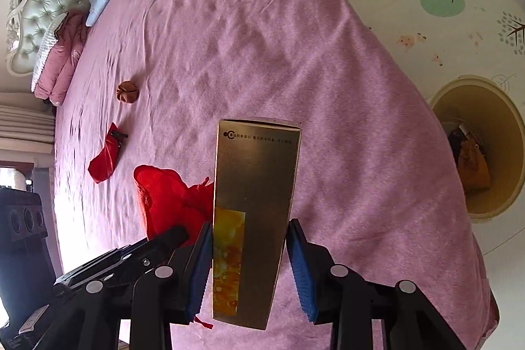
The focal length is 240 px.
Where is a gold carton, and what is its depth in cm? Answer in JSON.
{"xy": [255, 150], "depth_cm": 9.6}
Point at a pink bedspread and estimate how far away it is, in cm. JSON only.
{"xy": [217, 23], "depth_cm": 34.1}
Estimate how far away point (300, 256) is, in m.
0.090
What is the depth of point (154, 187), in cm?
15.5
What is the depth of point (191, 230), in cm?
15.7
